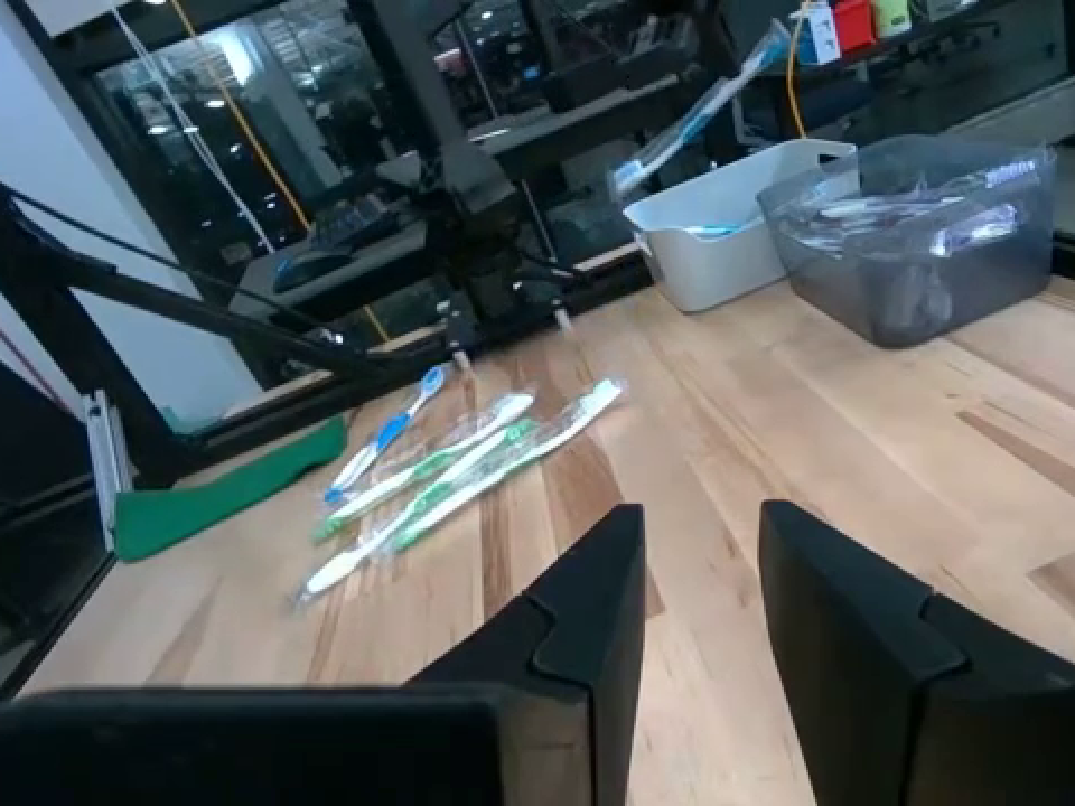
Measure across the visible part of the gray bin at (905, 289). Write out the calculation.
True size ≈ 19.4 cm
Edges: (794, 286), (1051, 180)
Size in pixels = √((1051 − 794)² + (286 − 180)²) = 278 px
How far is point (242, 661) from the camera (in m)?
0.406
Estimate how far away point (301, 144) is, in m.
3.371
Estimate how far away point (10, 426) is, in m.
2.636
